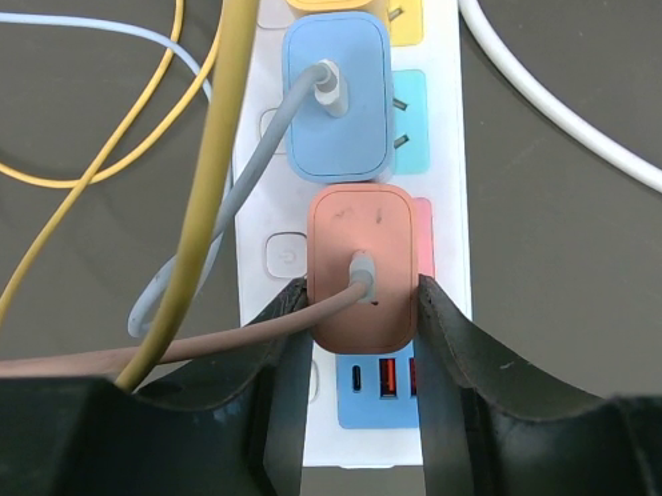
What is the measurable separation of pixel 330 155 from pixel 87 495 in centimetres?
10.1

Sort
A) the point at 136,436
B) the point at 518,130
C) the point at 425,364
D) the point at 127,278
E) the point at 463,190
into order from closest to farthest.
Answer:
the point at 136,436 → the point at 425,364 → the point at 463,190 → the point at 518,130 → the point at 127,278

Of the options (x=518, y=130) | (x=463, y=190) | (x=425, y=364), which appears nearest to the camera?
(x=425, y=364)

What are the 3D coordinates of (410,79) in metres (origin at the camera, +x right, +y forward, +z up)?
(0.026, 0.165, 0.055)

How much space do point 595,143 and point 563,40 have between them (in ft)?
0.13

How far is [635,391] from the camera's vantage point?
189 mm

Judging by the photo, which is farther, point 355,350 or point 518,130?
point 518,130

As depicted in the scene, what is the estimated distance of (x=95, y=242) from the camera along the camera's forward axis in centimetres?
21.5

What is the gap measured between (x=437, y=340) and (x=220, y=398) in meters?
0.05

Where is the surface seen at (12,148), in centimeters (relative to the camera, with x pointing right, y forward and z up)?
(-13.1, 21.8, 4.1)

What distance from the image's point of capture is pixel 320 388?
176 mm

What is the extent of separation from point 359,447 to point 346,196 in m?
0.09

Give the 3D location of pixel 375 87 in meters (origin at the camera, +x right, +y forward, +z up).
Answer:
(0.011, 0.127, 0.040)

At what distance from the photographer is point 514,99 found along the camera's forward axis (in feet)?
0.62

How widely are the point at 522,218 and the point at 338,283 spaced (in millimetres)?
95

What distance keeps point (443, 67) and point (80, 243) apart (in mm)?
158

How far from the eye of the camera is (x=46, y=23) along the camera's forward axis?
0.21 meters

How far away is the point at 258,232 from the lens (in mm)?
178

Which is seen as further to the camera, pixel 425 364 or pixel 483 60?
pixel 483 60

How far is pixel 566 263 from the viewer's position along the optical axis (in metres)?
0.19

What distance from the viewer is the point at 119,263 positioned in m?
0.21

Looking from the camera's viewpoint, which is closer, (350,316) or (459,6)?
(350,316)

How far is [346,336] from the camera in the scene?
12.9 centimetres
